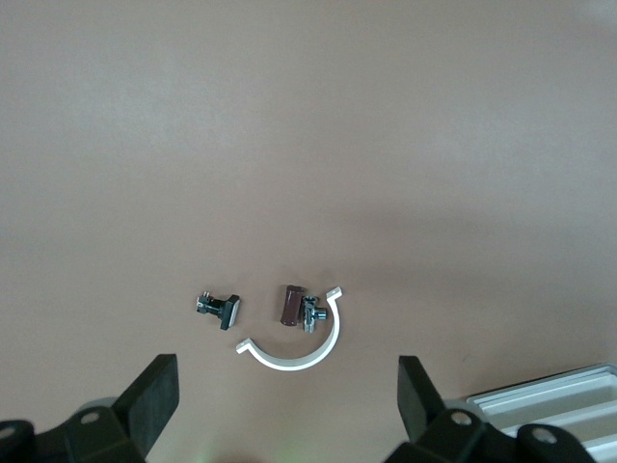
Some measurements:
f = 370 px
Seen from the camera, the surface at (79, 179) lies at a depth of fifty-five centimetres.
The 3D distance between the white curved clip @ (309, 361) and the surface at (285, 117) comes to thirty-nine centimetres.
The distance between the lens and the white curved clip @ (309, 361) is sixty-two centimetres.
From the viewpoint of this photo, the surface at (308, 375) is sixty-five centimetres away.
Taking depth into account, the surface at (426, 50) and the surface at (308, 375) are fifty-six centimetres apart.
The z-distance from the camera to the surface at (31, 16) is fifty centimetres.
